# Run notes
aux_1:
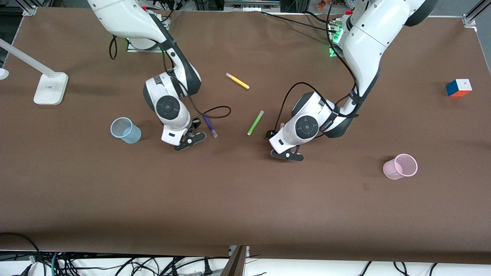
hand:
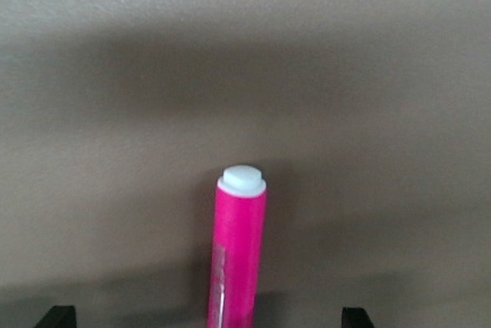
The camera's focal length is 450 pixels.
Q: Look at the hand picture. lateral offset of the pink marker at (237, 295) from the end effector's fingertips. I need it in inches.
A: right by 0.4 in
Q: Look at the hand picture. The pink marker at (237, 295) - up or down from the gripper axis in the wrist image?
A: up
